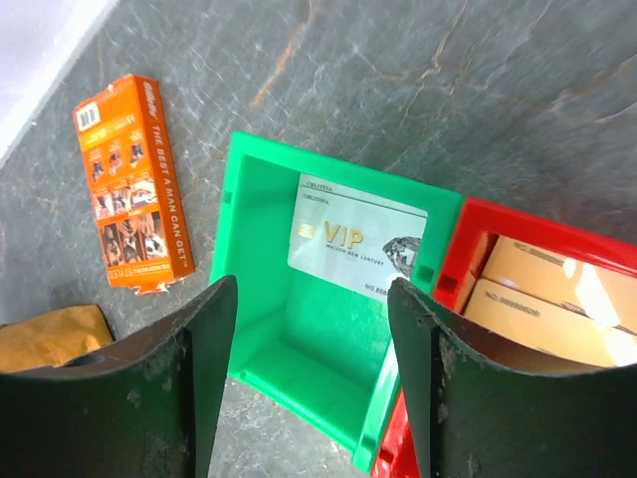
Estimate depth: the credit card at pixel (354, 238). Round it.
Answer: Somewhere near 9 inches.
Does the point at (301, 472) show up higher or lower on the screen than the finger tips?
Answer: In the 2D image, the point at (301, 472) appears lower than the finger tips.
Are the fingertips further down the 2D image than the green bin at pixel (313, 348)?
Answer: No.
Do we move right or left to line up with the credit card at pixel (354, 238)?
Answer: From what I can see, right.
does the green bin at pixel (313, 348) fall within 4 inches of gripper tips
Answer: No.
